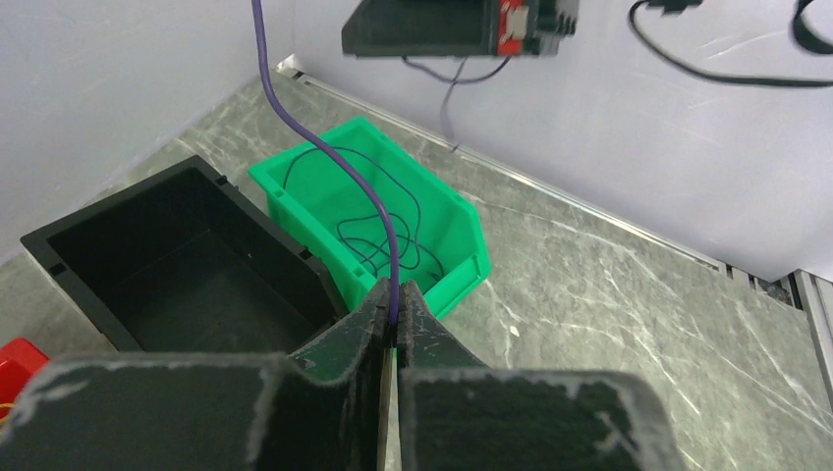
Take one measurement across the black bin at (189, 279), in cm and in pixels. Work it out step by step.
Real span ≈ 11.7 cm
Opposite edges: (110, 341), (257, 209)
Span in the image = √((257 − 110)² + (341 − 209)²) = 198 px
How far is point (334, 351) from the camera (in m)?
0.084
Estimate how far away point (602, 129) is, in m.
0.487
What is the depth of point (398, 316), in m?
0.108
